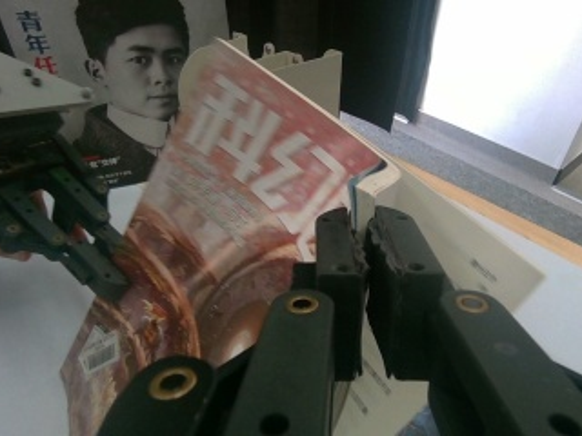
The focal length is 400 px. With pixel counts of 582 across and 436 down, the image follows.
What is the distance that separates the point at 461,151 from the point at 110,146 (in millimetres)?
1675

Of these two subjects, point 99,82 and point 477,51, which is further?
point 477,51

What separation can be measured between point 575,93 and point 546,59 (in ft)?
0.562

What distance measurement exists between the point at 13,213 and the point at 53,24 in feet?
0.807

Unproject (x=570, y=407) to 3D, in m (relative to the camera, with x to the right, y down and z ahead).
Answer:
(0.034, 0.023, 0.045)

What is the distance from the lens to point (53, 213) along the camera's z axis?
279mm

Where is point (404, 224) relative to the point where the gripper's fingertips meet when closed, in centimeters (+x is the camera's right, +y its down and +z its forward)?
(0.9, -0.5, -1.7)

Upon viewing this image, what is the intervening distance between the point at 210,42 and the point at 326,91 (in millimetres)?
175

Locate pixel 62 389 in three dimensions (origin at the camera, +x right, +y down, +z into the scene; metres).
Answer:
(-0.160, 0.122, 0.294)

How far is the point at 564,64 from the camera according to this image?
1.378 m

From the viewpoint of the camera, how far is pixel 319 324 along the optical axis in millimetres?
65

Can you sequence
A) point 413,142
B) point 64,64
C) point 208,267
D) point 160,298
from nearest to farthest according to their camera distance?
point 208,267, point 160,298, point 64,64, point 413,142

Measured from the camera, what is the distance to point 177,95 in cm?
48.1

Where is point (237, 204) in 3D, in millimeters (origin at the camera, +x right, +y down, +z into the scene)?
(-23, -6, 173)

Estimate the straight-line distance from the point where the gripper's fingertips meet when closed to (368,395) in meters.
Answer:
0.050

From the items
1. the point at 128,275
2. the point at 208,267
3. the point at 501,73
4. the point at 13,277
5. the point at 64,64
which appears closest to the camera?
the point at 208,267

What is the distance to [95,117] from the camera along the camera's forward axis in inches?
18.13

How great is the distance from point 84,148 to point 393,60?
4.058 feet

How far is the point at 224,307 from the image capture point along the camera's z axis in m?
0.176

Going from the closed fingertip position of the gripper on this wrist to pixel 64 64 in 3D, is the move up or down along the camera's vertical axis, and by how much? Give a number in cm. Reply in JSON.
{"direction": "up", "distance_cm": 16.3}

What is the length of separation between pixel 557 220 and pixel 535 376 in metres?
1.694

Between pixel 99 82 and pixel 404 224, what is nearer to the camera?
pixel 404 224

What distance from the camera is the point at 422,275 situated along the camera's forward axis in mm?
73

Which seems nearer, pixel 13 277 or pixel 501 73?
pixel 13 277

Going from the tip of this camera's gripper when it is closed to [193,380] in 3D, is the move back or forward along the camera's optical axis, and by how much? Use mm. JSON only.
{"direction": "back", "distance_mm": 54}

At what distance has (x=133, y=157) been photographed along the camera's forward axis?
498 mm

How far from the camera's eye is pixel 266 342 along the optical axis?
0.062 m
